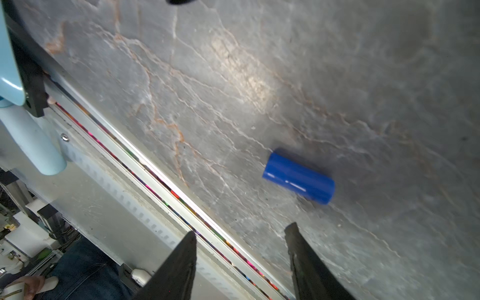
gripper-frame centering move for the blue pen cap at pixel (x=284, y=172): 23mm to the right and 36mm up
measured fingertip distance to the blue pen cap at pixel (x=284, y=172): 44mm
